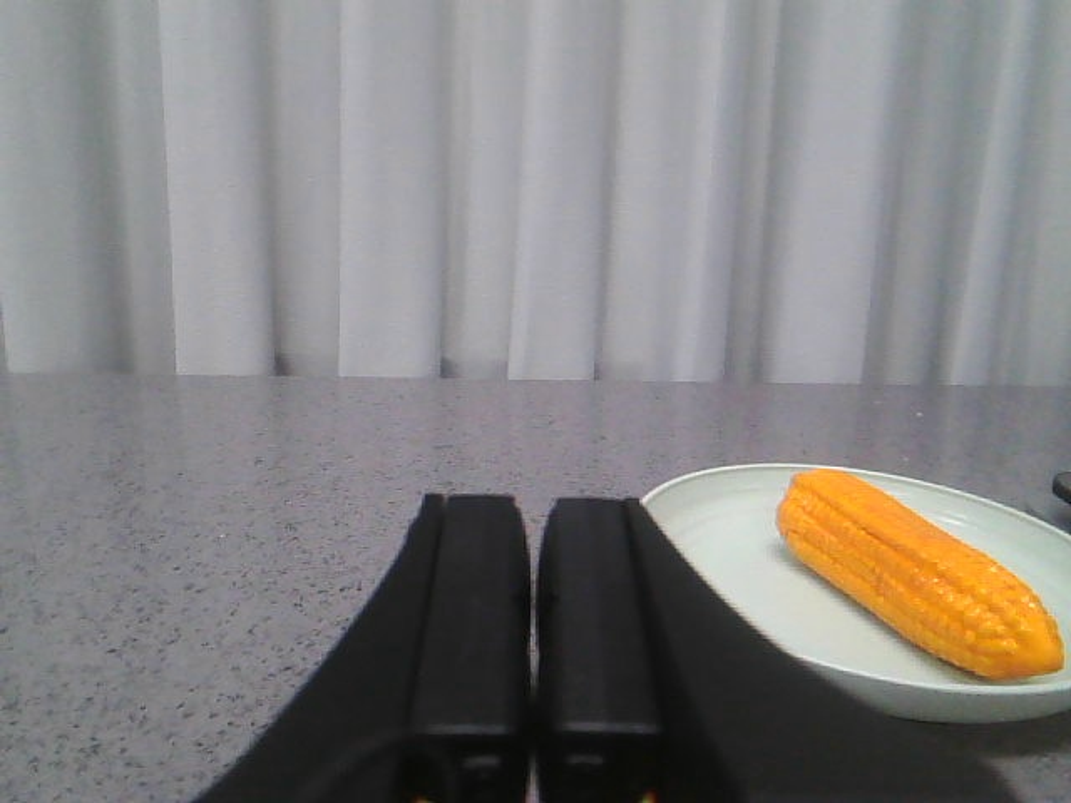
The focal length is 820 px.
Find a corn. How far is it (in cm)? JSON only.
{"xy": [927, 584], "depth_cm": 31.6}
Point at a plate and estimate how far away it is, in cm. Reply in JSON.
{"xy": [715, 514], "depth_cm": 42.9}
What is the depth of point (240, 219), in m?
0.692
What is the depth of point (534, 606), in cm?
10.3
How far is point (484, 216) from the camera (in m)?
0.711
